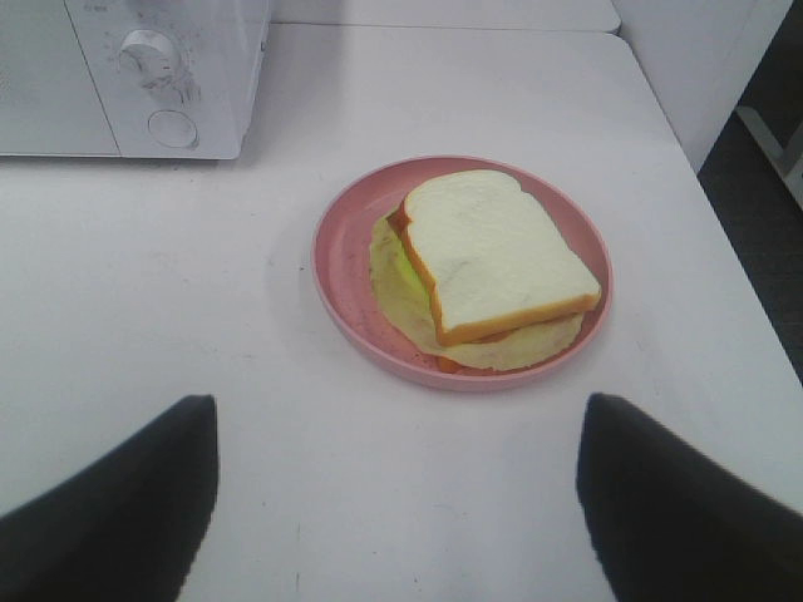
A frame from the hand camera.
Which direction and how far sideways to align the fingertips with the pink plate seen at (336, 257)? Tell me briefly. 41 millimetres to the left, approximately.
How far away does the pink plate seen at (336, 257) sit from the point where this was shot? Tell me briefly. It's 463 millimetres away.
